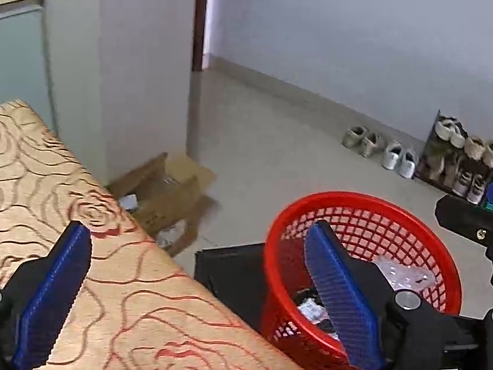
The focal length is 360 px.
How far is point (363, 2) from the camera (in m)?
1.586
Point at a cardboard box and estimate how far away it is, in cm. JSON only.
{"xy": [171, 187], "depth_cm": 101.0}
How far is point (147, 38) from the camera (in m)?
0.874
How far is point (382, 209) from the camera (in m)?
0.356
